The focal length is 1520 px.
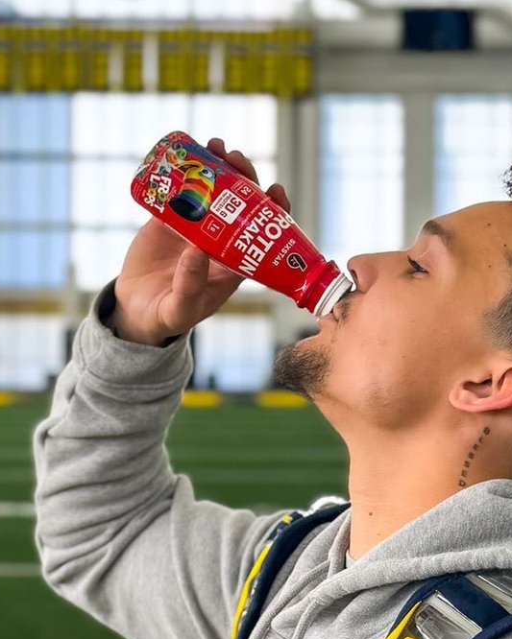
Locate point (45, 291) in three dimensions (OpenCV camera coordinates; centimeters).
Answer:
(-398, -53, 2906)

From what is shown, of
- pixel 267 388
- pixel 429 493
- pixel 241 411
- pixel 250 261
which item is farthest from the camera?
pixel 267 388

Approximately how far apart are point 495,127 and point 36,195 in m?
8.72

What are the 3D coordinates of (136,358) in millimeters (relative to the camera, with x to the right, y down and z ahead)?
(-163, 54, 2095)

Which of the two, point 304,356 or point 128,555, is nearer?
point 304,356

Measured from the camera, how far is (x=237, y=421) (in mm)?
17314

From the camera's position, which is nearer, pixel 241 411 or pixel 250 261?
pixel 250 261

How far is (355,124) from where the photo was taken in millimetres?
28945

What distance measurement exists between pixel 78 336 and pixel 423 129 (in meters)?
26.9

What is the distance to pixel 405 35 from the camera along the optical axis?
25.7 m

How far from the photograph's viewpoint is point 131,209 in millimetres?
29206

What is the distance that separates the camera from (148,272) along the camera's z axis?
2128mm

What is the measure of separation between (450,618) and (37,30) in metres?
26.4

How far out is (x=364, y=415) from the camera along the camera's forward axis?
1657mm

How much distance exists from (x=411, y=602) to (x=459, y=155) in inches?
1100

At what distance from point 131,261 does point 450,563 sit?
2.92 ft

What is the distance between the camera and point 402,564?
4.67 feet

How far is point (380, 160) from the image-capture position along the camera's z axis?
29.0 m

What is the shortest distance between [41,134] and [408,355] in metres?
27.8

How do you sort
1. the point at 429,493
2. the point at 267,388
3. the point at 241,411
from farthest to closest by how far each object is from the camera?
the point at 267,388 → the point at 241,411 → the point at 429,493

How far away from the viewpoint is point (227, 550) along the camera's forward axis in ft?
6.81

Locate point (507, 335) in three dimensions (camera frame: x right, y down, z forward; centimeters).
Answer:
(26, 2, 159)
